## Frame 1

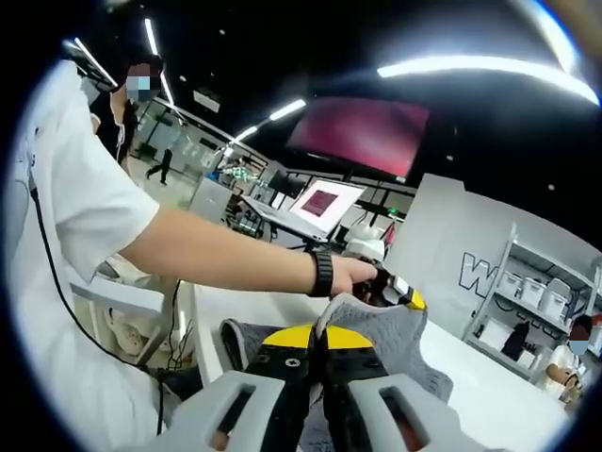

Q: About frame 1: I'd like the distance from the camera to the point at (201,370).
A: 0.13 m
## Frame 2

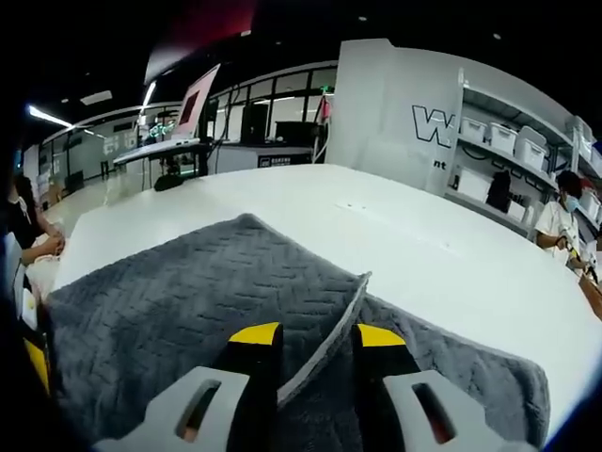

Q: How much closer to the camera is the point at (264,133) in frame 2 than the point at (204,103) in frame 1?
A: 1.56 m
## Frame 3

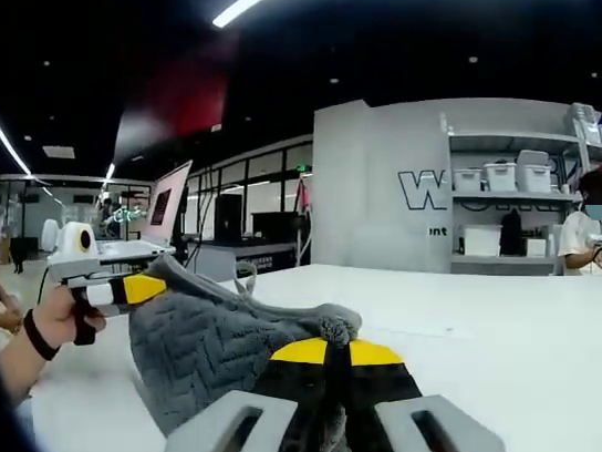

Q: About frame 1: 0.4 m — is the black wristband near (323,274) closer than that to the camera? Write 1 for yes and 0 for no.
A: 1
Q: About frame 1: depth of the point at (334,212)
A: 0.71 m
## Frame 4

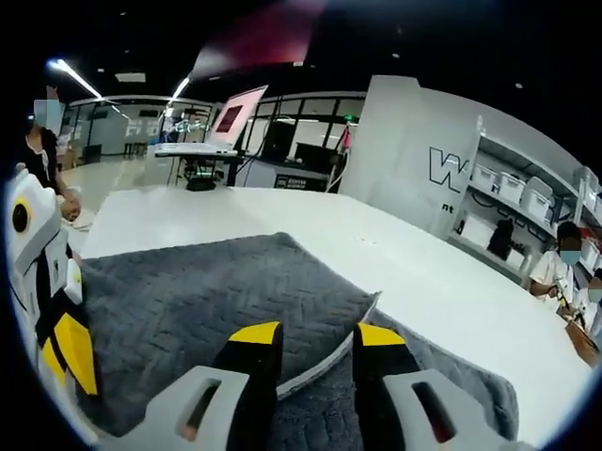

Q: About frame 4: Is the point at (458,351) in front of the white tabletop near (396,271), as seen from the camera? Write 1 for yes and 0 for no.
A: 1
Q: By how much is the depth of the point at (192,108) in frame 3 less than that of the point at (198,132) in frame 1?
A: 4.31 m
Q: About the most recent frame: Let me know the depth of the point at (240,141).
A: 0.67 m
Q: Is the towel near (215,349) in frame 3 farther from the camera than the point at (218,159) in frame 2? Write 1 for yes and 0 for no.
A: 0
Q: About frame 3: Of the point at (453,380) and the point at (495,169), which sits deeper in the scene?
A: the point at (495,169)
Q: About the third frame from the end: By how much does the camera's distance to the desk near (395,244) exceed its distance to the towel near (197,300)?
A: 0.15 m
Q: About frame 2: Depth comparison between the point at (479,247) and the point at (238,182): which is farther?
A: the point at (238,182)
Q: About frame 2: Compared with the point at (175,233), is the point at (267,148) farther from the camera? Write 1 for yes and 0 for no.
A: 1
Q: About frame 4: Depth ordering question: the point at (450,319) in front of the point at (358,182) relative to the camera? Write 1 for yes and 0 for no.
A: 1
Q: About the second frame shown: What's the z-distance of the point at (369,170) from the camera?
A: 1.06 m
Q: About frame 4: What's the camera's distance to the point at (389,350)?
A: 0.07 m
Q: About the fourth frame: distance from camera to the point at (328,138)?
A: 3.70 m
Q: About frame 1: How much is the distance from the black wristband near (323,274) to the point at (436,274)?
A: 2.77 m
